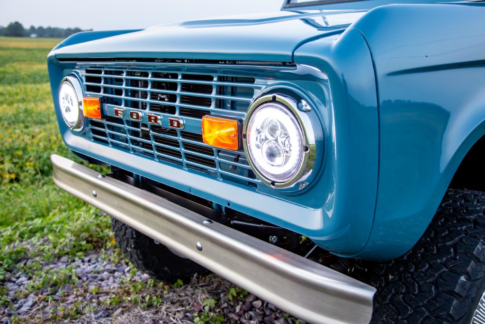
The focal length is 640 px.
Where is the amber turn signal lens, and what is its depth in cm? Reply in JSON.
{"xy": [220, 133], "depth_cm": 157.7}
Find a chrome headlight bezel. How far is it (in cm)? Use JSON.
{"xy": [303, 135], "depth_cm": 140.4}
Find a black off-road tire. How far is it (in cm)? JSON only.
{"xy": [153, 255], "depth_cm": 243.2}
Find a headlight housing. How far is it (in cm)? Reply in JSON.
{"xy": [278, 141], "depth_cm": 146.3}
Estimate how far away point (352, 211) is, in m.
1.372
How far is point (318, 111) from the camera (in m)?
1.397
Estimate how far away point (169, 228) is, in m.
1.724
